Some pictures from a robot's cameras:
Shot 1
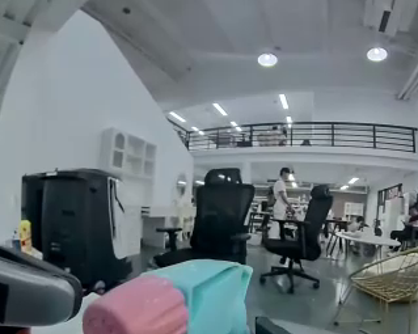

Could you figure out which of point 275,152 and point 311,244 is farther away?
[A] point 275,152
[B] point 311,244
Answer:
[A] point 275,152
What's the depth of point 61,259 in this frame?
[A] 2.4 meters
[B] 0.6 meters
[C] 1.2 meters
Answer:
[C] 1.2 meters
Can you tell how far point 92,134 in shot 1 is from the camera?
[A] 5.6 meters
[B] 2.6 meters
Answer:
[B] 2.6 meters
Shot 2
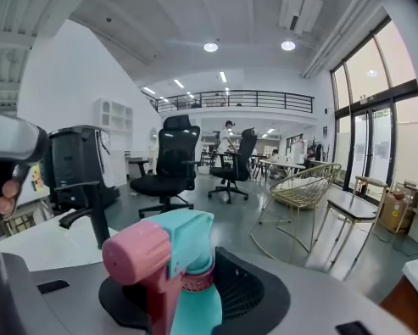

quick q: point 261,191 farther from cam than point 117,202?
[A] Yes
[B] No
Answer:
[A] Yes
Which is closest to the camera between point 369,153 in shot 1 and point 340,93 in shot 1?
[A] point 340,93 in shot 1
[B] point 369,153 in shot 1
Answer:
[B] point 369,153 in shot 1
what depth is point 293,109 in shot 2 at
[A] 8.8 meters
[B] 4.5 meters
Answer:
[B] 4.5 meters
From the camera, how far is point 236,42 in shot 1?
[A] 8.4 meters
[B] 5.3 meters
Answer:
[B] 5.3 meters
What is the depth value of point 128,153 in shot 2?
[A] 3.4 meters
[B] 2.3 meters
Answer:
[B] 2.3 meters
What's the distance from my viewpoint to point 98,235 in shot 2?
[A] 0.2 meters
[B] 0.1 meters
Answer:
[A] 0.2 meters
